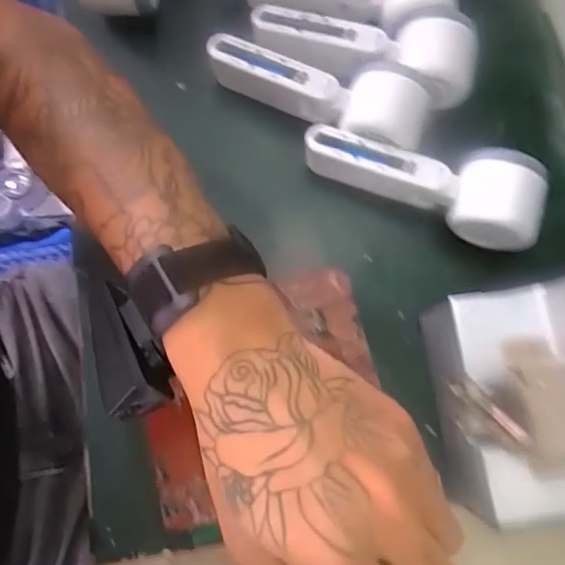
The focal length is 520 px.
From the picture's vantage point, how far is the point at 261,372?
0.23 m

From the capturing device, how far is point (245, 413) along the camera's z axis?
223mm

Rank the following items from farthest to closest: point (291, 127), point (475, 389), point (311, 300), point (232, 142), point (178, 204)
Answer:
point (232, 142) > point (291, 127) > point (311, 300) > point (475, 389) > point (178, 204)

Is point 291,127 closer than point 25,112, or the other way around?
point 25,112

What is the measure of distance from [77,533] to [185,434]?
0.24 metres

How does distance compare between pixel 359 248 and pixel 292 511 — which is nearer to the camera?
pixel 292 511

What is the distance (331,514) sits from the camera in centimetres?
20.0

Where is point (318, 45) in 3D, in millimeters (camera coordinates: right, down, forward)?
(27, -178, 382)

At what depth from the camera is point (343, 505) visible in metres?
0.20

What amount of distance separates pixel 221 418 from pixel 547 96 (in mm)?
362

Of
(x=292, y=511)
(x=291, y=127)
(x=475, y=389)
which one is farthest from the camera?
(x=291, y=127)

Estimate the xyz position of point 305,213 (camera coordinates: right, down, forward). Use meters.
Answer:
(0.019, -0.059, 0.443)

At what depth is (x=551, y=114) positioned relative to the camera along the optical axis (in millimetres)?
405

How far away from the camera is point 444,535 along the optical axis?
218mm

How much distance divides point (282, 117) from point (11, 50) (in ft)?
0.66

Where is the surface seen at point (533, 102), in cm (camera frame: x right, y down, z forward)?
(19.9, -14.3, 40.5)

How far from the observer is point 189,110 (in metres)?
0.45

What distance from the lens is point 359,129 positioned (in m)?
0.37

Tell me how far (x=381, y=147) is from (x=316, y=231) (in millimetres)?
104

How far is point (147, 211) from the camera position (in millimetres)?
258

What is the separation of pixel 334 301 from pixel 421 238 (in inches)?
4.64
